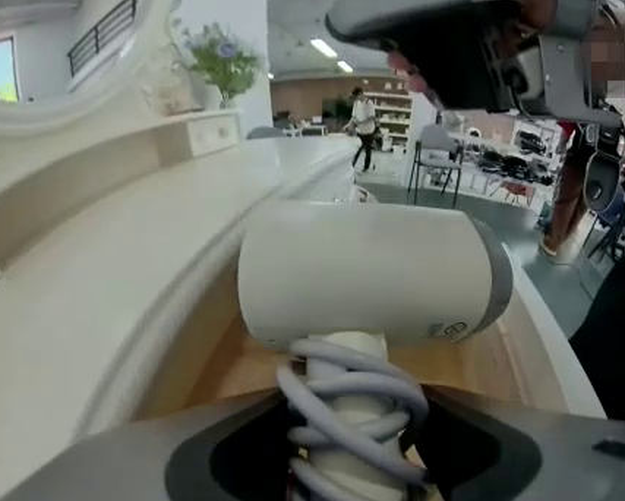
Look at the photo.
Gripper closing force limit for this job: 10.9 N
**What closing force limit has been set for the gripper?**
The gripper's closing force limit is 10.9 N.

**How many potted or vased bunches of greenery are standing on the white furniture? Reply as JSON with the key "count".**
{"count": 1}

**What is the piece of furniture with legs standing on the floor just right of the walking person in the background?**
A grey chair

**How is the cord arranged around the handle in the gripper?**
Wrapped around it in crisscrossing loops

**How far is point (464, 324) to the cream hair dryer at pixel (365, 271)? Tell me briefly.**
approx 4.9 cm

